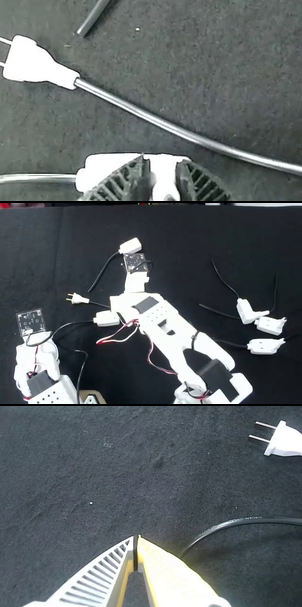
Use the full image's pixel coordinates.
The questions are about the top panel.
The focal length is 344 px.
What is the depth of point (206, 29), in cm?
16.3
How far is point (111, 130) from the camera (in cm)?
17.8
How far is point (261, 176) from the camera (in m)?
0.157
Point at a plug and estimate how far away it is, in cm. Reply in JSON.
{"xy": [30, 66], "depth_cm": 18.0}
